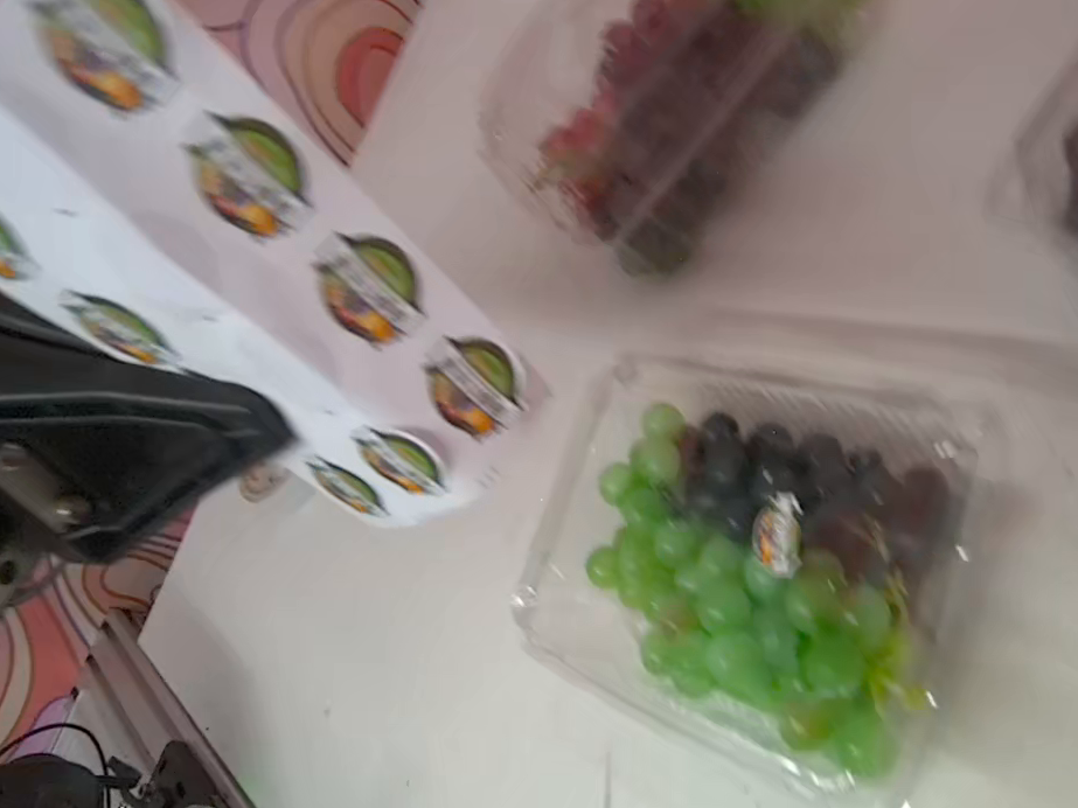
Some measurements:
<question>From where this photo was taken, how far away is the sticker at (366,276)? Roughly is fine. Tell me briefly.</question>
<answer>Along the camera's viewing axis, the sticker at (366,276) is 16 cm out.</answer>
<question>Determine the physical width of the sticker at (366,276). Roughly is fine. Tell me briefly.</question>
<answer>A gripper closing on the sticker at (366,276) needs an opening of about 2 cm.</answer>
